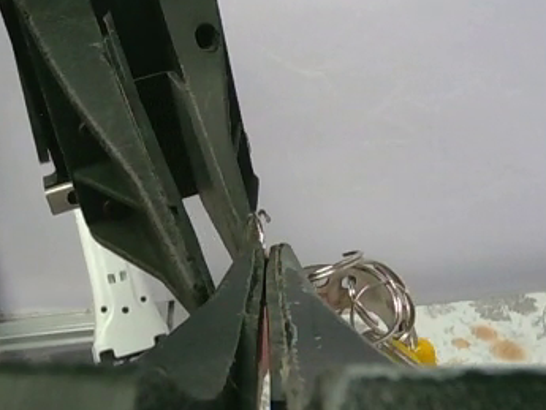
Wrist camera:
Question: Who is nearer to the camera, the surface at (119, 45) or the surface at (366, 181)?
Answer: The surface at (119, 45)

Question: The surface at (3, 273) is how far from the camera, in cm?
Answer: 82.9cm

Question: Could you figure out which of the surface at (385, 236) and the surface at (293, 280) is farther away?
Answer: The surface at (385, 236)

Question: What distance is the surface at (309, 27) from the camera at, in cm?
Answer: 74.1cm

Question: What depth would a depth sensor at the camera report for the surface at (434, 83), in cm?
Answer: 78.5cm

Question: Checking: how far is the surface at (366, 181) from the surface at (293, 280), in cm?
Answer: 72.6cm

